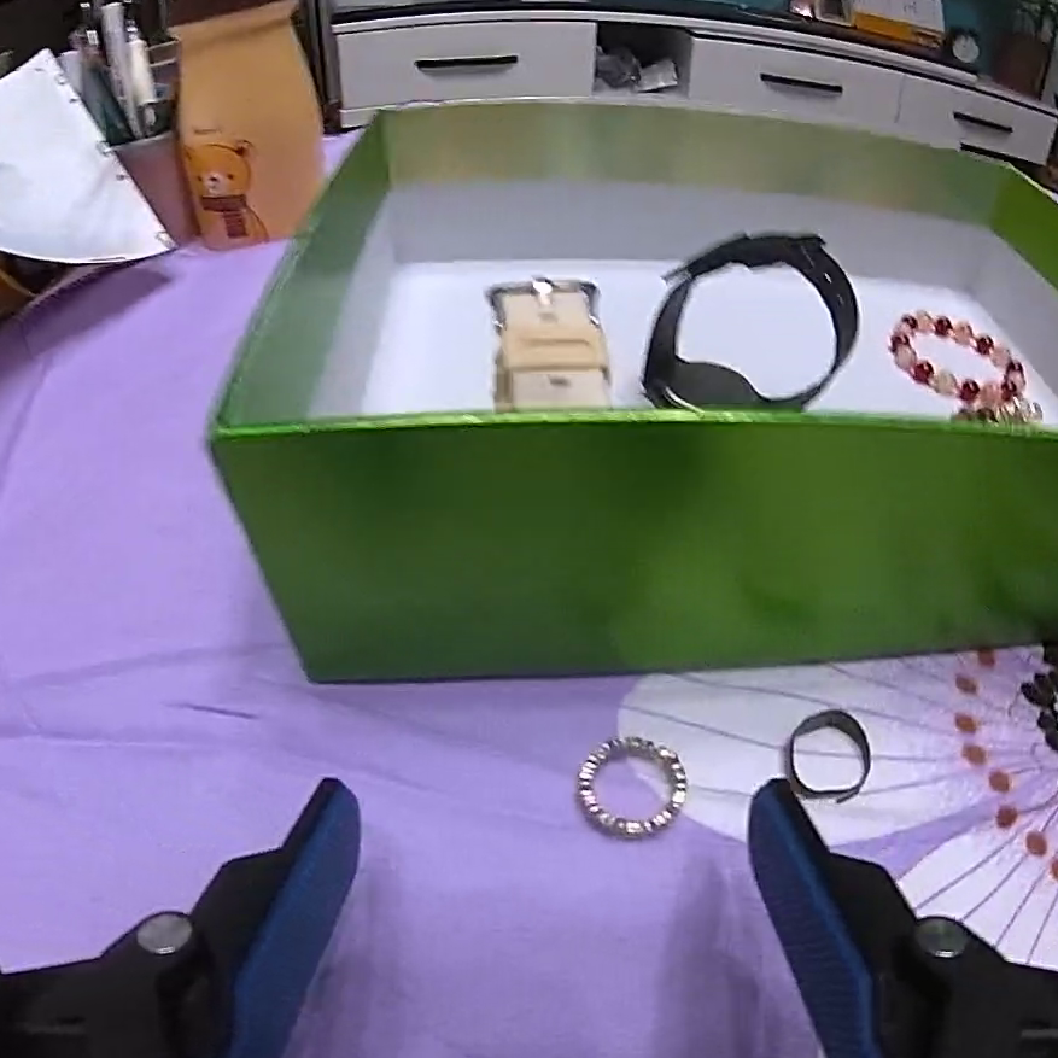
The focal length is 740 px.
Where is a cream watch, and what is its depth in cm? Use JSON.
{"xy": [551, 360], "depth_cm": 14.4}
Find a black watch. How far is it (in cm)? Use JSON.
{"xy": [750, 335], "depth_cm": 25.9}
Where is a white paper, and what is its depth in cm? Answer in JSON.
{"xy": [9, 173], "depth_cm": 25.2}
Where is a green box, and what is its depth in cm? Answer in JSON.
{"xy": [744, 547], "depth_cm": 13.4}
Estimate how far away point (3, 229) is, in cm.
23.5
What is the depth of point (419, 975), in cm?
12.5
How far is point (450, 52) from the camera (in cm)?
136.1
